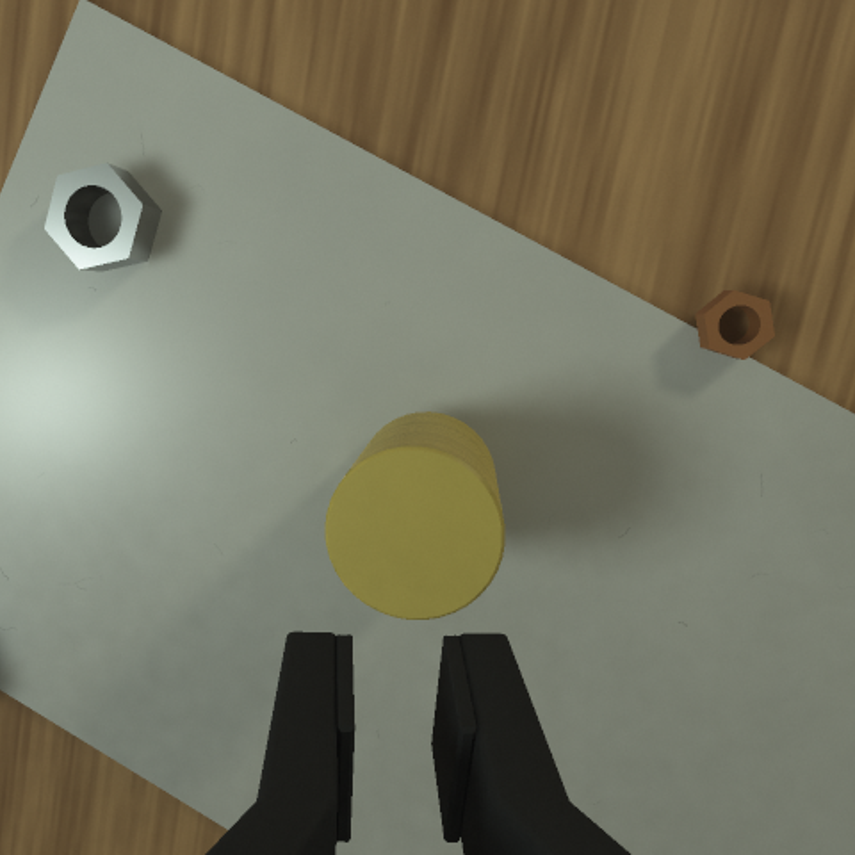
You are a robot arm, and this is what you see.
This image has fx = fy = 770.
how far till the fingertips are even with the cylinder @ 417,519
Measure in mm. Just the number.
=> 88
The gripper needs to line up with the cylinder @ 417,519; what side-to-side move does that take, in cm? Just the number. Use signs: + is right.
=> 1.4
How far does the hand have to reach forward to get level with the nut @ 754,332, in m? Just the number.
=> 0.147
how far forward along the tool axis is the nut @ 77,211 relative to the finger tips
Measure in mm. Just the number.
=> 195
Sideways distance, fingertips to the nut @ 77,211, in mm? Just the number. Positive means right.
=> -99
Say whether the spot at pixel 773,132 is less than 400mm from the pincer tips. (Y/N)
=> Y
